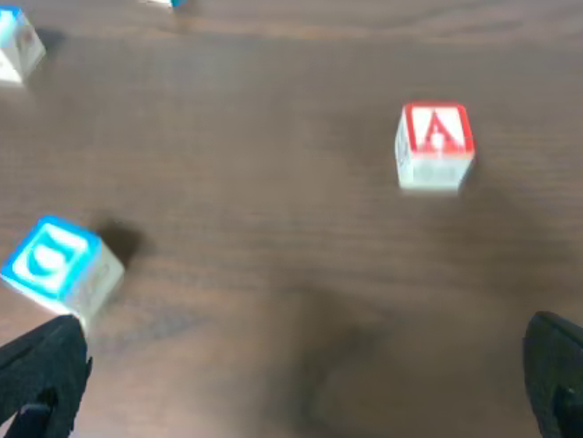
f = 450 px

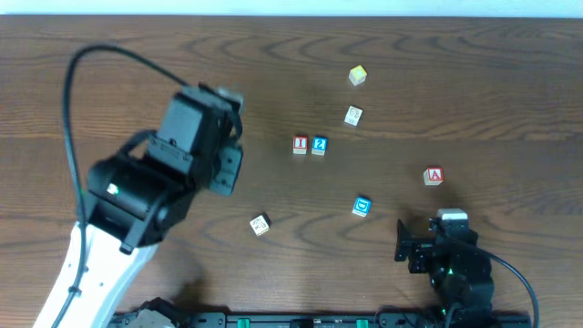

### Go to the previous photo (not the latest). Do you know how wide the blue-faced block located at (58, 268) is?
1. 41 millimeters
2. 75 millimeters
1.

